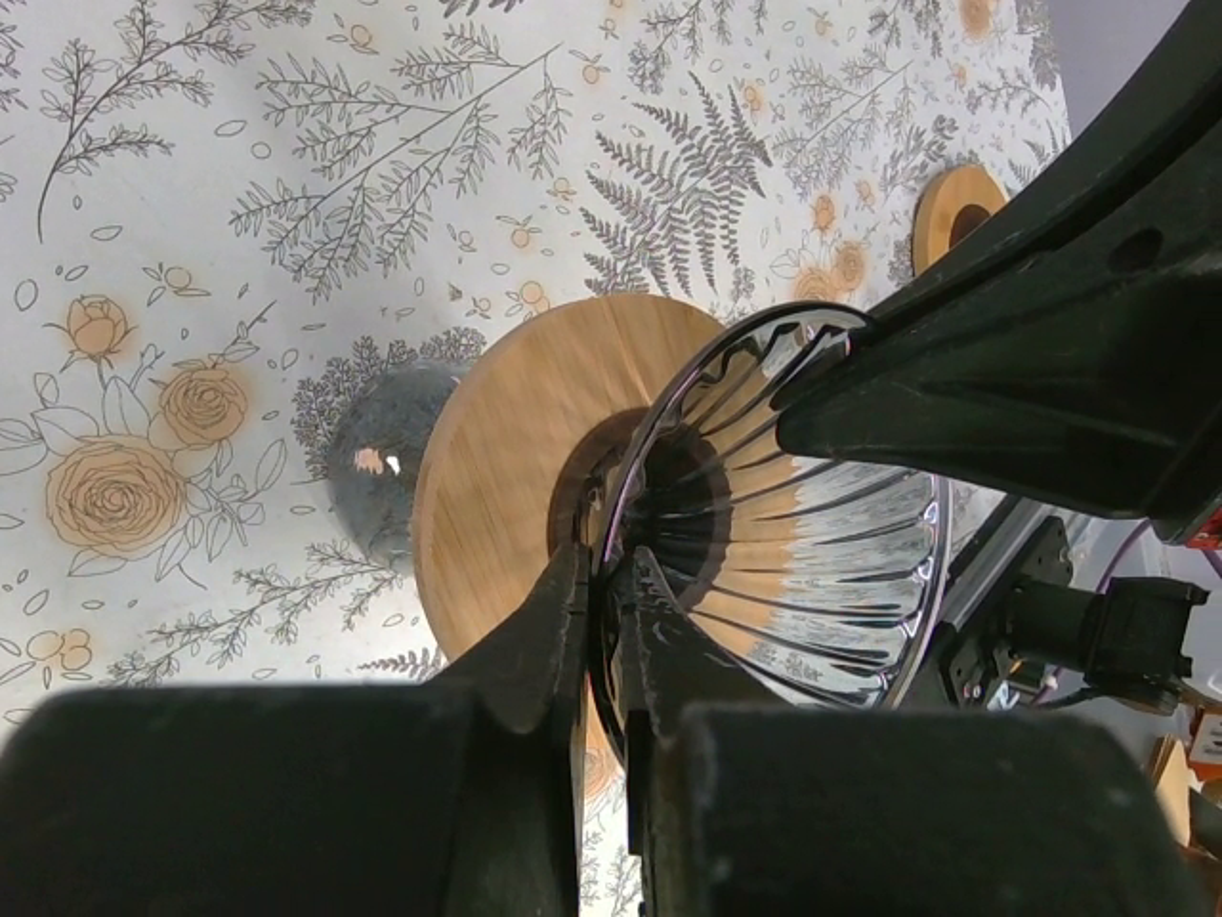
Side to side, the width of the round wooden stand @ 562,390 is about 1.5 inches.
